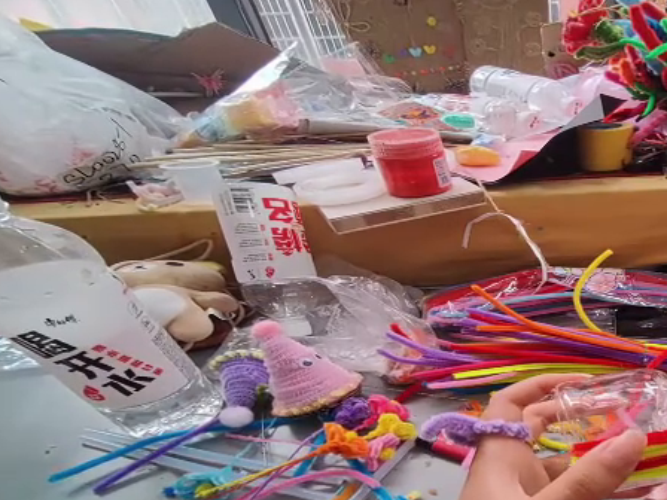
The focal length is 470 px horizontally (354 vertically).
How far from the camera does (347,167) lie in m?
0.516

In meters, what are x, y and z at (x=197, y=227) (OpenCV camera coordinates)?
(-0.116, -0.020, 0.582)

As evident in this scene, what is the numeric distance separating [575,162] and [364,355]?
34.4 cm

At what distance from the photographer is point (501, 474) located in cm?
15.1

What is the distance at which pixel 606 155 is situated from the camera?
0.474 metres

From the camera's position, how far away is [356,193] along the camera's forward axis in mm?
473

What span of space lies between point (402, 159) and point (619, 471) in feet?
1.219

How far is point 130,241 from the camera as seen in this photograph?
0.610 metres

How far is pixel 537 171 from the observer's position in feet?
1.718

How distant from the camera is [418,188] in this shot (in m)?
0.437

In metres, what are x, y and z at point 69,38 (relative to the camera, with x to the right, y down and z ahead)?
(-0.283, -0.330, 0.910)

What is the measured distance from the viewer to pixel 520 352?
340 millimetres

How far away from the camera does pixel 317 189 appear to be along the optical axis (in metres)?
0.490

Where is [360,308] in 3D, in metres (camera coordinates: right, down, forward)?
(0.018, 0.061, 0.416)

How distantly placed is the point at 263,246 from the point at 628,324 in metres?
0.344
